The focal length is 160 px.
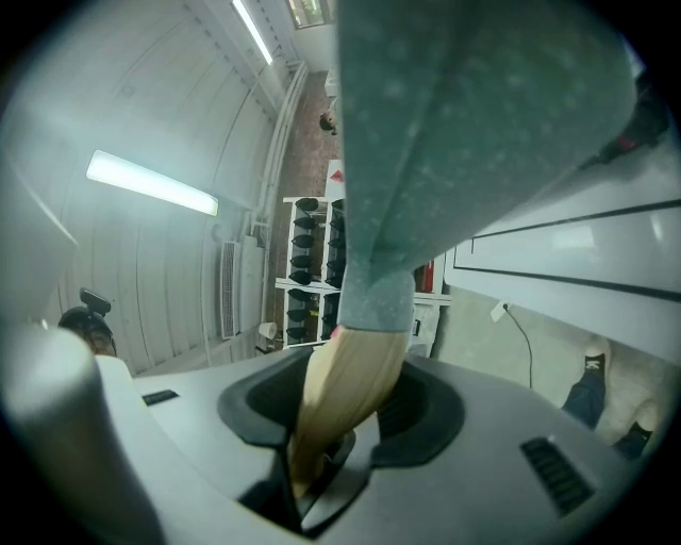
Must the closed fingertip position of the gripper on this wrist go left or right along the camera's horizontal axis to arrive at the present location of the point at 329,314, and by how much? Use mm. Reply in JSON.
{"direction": "left", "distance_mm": 135}

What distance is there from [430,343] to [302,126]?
380.3 cm

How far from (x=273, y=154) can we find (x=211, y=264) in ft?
5.873

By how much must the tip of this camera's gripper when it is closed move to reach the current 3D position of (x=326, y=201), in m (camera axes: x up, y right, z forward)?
(0.802, -0.174, 1.546)

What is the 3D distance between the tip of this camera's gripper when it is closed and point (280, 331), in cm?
209.7

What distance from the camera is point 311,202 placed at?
1.625 metres

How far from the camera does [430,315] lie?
59.36 inches

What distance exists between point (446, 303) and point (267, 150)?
3.510 m

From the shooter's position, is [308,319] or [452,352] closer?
[452,352]

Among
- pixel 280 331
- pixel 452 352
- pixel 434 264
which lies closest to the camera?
pixel 452 352

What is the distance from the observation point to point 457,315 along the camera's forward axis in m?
1.351

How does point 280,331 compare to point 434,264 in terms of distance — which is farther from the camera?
point 280,331

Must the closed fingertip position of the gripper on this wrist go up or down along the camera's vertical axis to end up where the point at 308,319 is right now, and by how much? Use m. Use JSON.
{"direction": "down", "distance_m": 0.567}

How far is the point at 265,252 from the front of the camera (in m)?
2.259

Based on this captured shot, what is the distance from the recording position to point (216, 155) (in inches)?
53.74

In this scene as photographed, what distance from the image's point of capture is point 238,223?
1.962 m

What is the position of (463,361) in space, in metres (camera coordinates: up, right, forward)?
(-0.786, 1.046, 1.095)

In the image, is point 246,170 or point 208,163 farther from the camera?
point 246,170

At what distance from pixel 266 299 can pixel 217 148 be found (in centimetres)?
217.9

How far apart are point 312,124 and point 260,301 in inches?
123.41

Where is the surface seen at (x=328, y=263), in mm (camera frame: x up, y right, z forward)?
(77, -151, 1648)

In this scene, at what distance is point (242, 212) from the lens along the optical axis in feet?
6.539

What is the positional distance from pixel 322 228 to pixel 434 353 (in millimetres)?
2101

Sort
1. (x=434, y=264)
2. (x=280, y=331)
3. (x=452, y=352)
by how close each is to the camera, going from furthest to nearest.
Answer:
(x=280, y=331)
(x=434, y=264)
(x=452, y=352)

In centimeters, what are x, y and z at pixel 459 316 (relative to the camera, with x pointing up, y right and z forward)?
(-43.7, 111.0, 131.2)

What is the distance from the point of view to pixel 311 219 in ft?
5.395

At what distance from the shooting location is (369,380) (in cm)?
7.1
